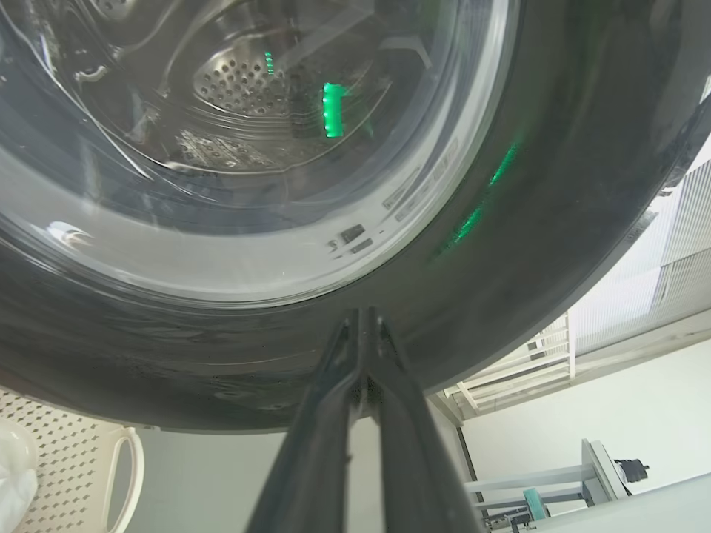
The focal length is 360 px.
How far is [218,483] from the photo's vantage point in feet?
2.114

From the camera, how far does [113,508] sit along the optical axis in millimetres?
361

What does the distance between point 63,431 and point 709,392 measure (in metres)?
2.997

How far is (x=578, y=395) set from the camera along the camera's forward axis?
244.2cm

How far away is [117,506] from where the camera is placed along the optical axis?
0.361m

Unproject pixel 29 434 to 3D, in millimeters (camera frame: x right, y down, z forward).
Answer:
(-393, 201, 415)

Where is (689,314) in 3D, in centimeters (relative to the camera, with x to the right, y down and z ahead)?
(225.6, 32.4, 228.3)

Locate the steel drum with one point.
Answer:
[237,81]

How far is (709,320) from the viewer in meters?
2.207

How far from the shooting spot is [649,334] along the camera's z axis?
2.383m

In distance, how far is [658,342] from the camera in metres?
2.321

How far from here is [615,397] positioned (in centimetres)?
229.2
